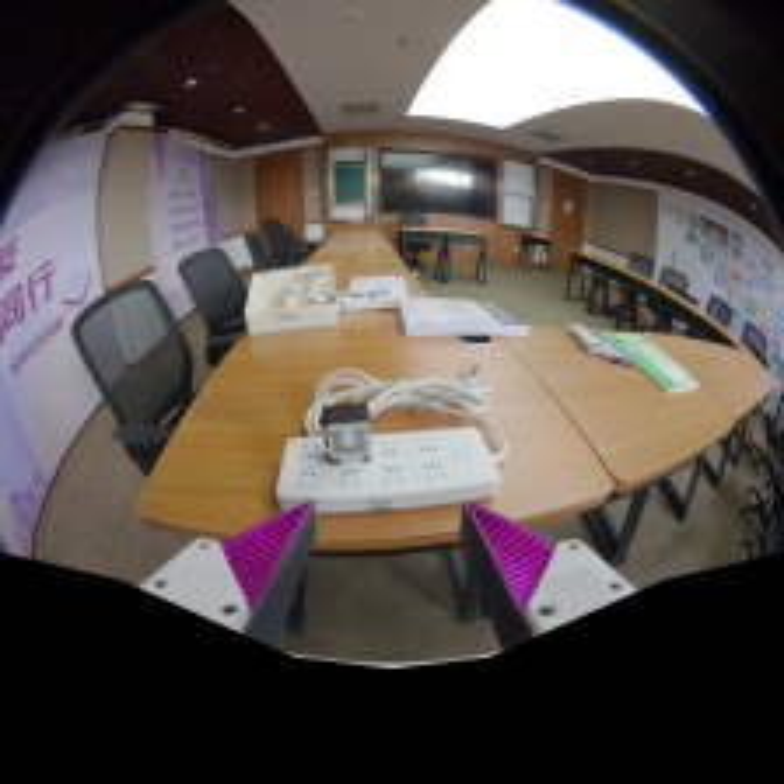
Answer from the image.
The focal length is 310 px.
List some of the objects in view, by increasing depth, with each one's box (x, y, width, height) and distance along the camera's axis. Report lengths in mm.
1. white power strip: [276, 427, 224, 87], 295 mm
2. white cardboard box: [245, 266, 91, 70], 679 mm
3. black mesh office chair: [178, 248, 70, 120], 1236 mm
4. black mesh office chair: [245, 231, 31, 42], 1703 mm
5. black mesh office chair: [262, 217, 42, 49], 2354 mm
6. purple white banner: [147, 133, 73, 185], 2408 mm
7. black mesh office chair: [616, 252, 38, 77], 2763 mm
8. black mesh office chair: [399, 214, 35, 56], 4297 mm
9. wooden door: [256, 150, 48, 88], 4299 mm
10. black flat screen television: [378, 147, 119, 73], 4580 mm
11. wooden door: [550, 168, 34, 102], 4839 mm

